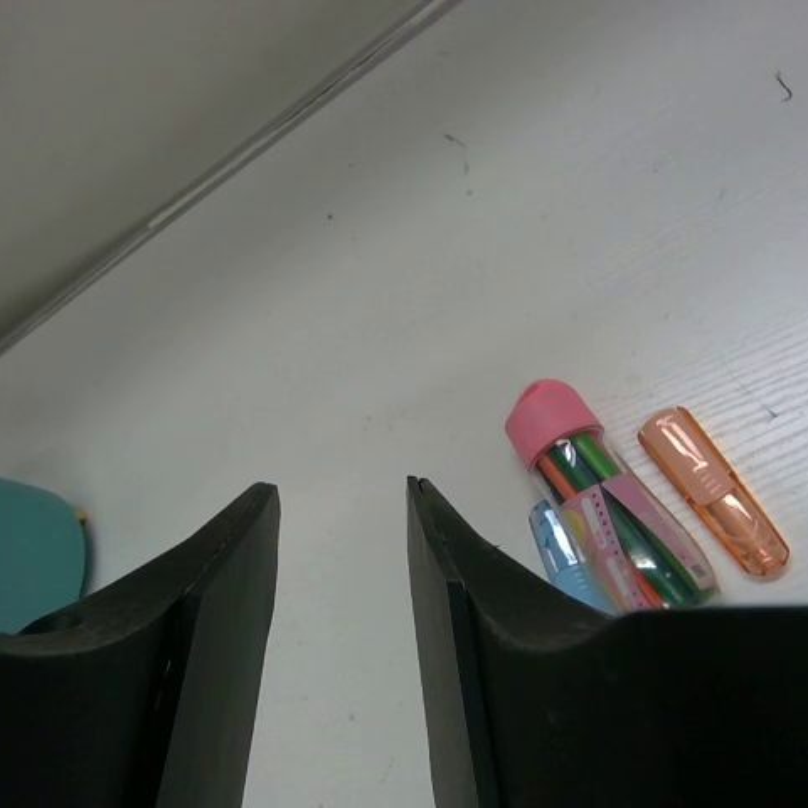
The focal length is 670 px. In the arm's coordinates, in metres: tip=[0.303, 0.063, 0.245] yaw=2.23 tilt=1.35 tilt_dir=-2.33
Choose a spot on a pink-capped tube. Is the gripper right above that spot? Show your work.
Pink-capped tube: pixel (590, 480)
Spot straight below the gripper: (610, 608)
Gap right in the picture ~ 0.010 m, ignoring height (the point only appears left of the landing spot because of the viewpoint)
Gap up in the picture ~ 0.050 m
Picture right, in the arm's axes = (cos(yaw), sin(yaw)) = (cos(2.23), sin(2.23)) = (-0.612, 0.790)
Picture up, in the arm's axes = (-sin(yaw), cos(yaw)) = (-0.790, -0.612)
Move = gap right * picture right + gap up * picture up = 0.010 * (-0.612, 0.790) + 0.050 * (-0.790, -0.612) = (-0.046, -0.023) m
New position = tip + move = (0.303, 0.063) + (-0.046, -0.023) = (0.257, 0.040) m
Length of the move = sqrt((-0.046)**2 + (-0.023)**2) = 0.051 m
Lined up (within 0.02 m)? 0.051 >= 0.02, so no
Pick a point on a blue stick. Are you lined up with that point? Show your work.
Blue stick: pixel (566, 546)
Spot straight below the gripper: (610, 608)
Gap right in the picture ~ -0.012 m
Gap up in the picture ~ 0.028 m
Picture right, in the arm's axes = (cos(yaw), sin(yaw)) = (cos(2.23), sin(2.23)) = (-0.612, 0.790)
Picture up, in the arm's axes = (-sin(yaw), cos(yaw)) = (-0.790, -0.612)
Move = gap right * picture right + gap up * picture up = -0.012 * (-0.612, 0.790) + 0.028 * (-0.790, -0.612) = (-0.015, -0.027) m
New position = tip + move = (0.303, 0.063) + (-0.015, -0.027) = (0.288, 0.036) m
Length of the move = sqrt((-0.015)**2 + (-0.027)**2) = 0.031 m
Lined up (within 0.02 m)? 0.031 >= 0.02, so no
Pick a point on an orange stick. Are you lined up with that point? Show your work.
Orange stick: pixel (712, 494)
Spot straight below the gripper: (610, 608)
Gap right in the picture ~ 0.056 m
Gap up in the picture ~ 0.043 m
Picture right, in the arm's axes = (cos(yaw), sin(yaw)) = (cos(2.23), sin(2.23)) = (-0.612, 0.790)
Picture up, in the arm's axes = (-sin(yaw), cos(yaw)) = (-0.790, -0.612)
Move = gap right * picture right + gap up * picture up = 0.056 * (-0.612, 0.790) + 0.043 * (-0.790, -0.612) = (-0.068, 0.018) m
New position = tip + move = (0.303, 0.063) + (-0.068, 0.018) = (0.235, 0.081) m
Length of the move = sqrt((-0.068)**2 + 0.018**2) = 0.070 m
Lined up (within 0.02 m)? 0.070 >= 0.02, so no
